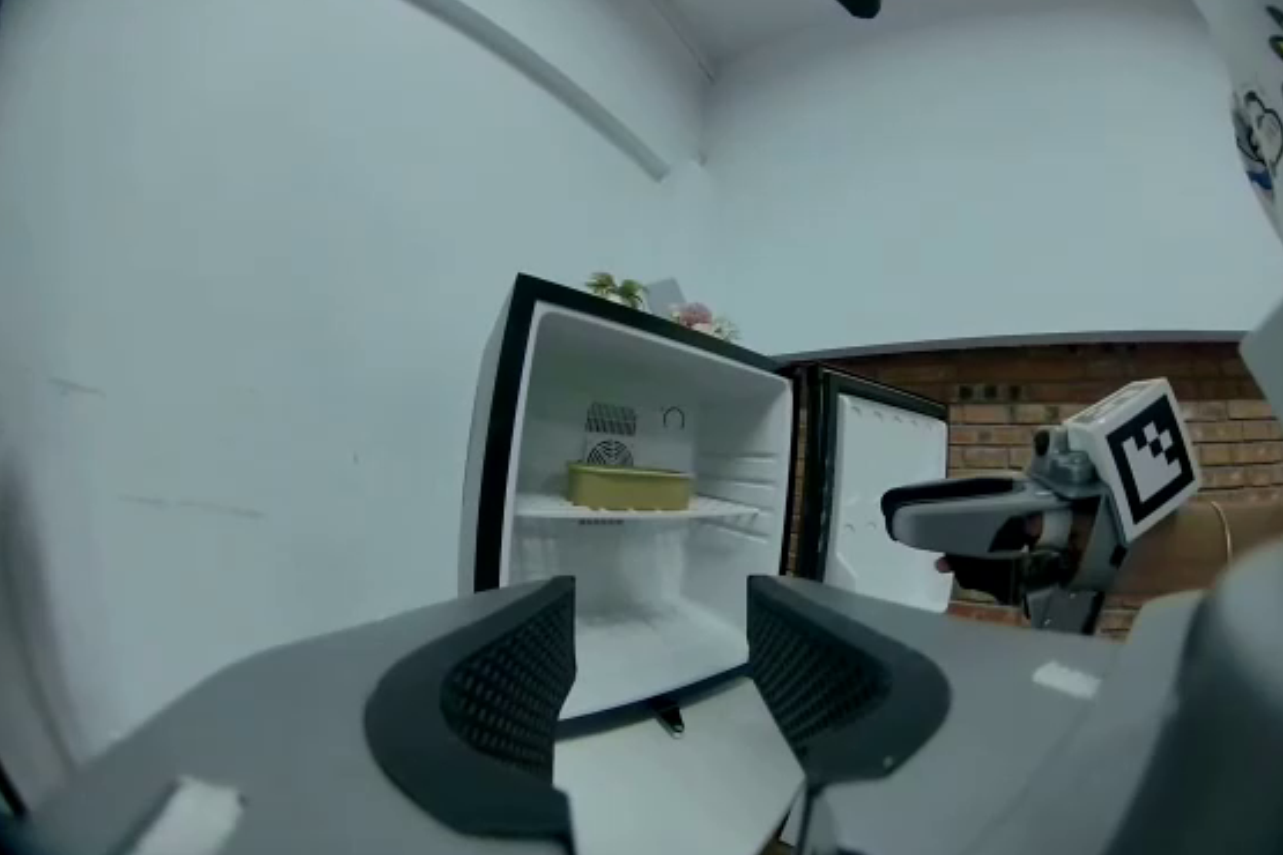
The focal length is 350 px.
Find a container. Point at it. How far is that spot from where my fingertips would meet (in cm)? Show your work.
Where the fingertips would meet: pixel (688, 577), depth ≈ 11.0 cm
Container: pixel (629, 491), depth ≈ 40.6 cm
Forward = object depth - fingertip depth = 40.6 - 11.0 = 29.6 cm
Right of the fingertips ≈ -4.9 cm
Down from the fingertips ≈ 3.4 cm
Distance = sqrt(forward^2 + right^2 + down^2) = sqrt(29.6^2 + (-4.9)^2 + 3.4^2) = 30.2 cm
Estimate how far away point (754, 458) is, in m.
0.53
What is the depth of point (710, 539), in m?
0.58
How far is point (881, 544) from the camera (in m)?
0.51
